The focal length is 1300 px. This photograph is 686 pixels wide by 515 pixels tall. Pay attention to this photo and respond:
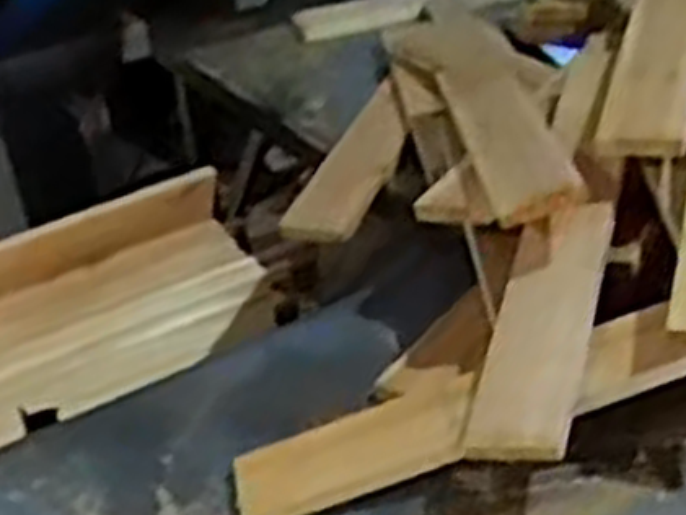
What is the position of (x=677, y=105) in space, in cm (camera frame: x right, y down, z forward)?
(35.1, -16.1, 134.9)

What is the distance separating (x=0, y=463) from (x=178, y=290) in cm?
62.6

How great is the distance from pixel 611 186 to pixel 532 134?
14.3 cm

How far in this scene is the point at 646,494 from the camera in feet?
3.555

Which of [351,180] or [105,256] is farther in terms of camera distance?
[105,256]

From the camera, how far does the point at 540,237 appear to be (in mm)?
1185

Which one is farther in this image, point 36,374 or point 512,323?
point 36,374

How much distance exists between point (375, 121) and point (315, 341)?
1.269 feet

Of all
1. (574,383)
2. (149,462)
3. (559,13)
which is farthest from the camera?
(559,13)

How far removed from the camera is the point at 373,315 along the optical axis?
1369 millimetres

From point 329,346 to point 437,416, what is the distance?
0.244 meters

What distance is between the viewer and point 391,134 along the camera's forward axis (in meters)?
1.656

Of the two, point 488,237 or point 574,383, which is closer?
point 574,383

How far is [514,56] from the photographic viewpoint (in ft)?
5.642

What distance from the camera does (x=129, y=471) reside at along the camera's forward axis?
121.1 centimetres

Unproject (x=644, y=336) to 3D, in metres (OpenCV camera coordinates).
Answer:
(0.261, 0.068, 1.110)

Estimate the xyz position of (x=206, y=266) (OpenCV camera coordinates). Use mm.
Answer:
(-195, 13, 1890)

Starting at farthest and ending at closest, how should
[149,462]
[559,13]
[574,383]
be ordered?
[559,13]
[149,462]
[574,383]

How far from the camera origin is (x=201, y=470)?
1205 mm

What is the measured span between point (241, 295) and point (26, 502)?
2.468 ft

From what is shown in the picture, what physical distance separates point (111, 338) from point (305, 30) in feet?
2.092

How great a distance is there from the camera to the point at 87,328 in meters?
1.747

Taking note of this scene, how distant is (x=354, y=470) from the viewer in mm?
1121
